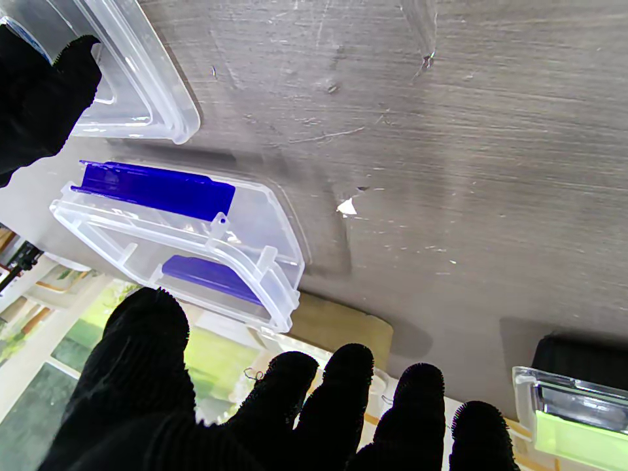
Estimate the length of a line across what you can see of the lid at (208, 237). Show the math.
Physical span ≈ 21.1 cm
Opposite edges: (64, 188), (302, 270)
Apparent span = √((302 - 64)² + (270 - 188)²) = 252 px
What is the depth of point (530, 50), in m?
0.120
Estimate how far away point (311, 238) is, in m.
0.297
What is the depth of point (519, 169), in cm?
16.1
